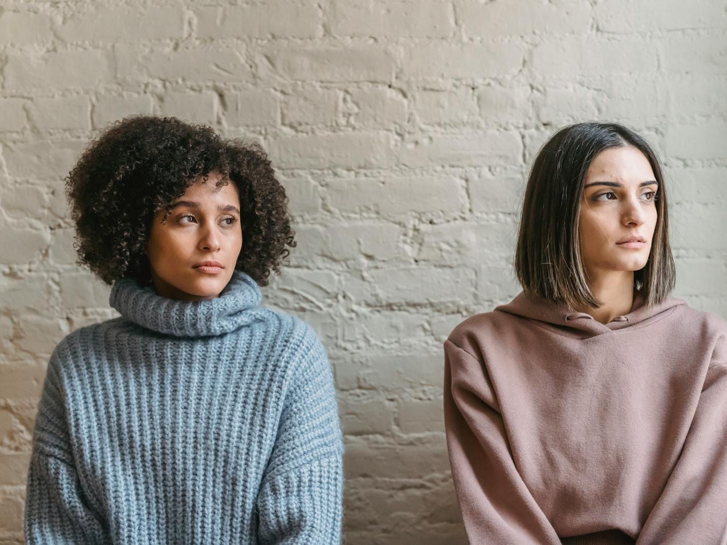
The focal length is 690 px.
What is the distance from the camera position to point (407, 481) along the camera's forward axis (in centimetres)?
168

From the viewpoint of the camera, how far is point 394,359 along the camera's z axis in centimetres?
169

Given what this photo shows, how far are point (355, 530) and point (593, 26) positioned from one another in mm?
1363

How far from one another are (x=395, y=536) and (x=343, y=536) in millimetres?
129

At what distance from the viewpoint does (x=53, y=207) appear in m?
1.71

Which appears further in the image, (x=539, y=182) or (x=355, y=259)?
(x=355, y=259)

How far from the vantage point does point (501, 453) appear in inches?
50.4

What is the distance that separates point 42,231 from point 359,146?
81 centimetres

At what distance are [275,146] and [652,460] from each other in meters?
1.09

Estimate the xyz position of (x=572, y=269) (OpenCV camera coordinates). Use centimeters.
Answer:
(41, -1, 133)

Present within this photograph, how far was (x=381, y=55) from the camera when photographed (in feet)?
5.51

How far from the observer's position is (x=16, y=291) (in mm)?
1710

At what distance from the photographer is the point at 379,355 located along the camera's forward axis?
66.6 inches

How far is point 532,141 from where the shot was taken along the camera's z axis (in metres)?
1.67

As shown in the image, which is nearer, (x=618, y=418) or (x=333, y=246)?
(x=618, y=418)

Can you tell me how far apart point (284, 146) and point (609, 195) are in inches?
30.8

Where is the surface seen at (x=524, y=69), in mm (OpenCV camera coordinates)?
(393, -495, 1665)

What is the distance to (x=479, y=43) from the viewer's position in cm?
167

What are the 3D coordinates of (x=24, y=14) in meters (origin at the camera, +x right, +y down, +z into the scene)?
(-0.84, -0.64, 1.72)

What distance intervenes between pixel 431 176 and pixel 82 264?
84 centimetres

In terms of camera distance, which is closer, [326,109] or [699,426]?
[699,426]
